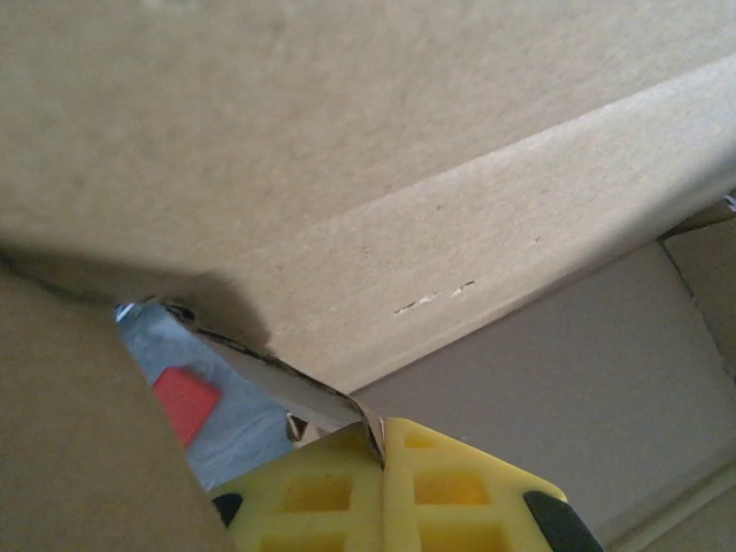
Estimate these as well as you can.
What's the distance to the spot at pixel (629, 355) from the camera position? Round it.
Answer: 0.31 metres.
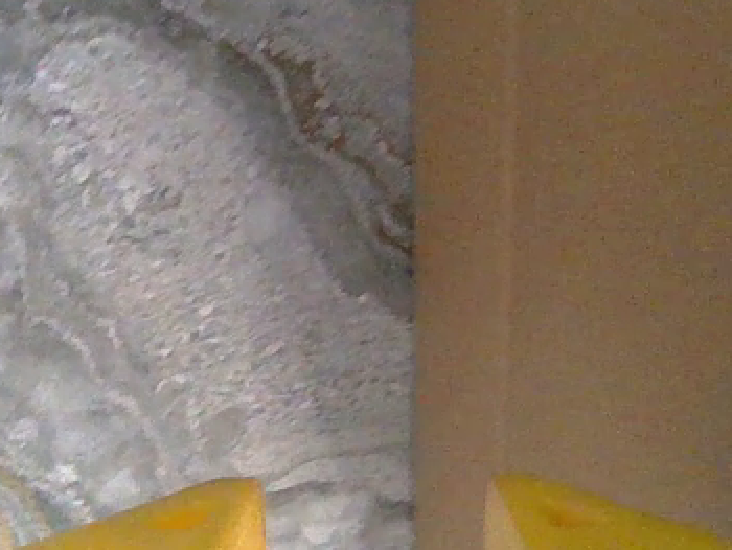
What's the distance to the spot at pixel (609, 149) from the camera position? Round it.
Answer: 0.13 metres.
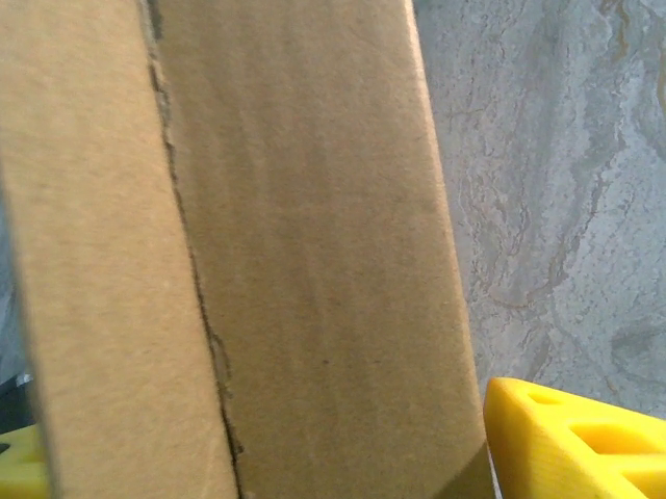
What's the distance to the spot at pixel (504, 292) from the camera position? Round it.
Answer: 0.22 metres.
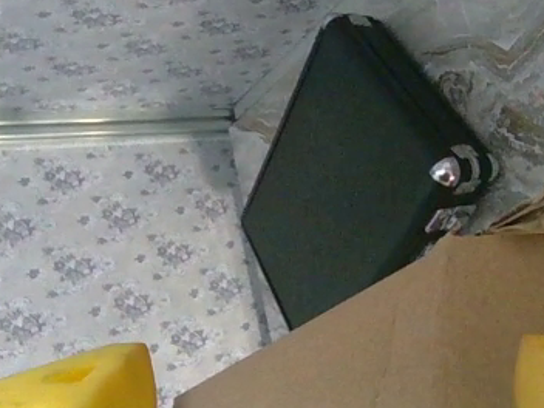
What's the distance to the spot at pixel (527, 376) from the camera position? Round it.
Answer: 0.09 metres.
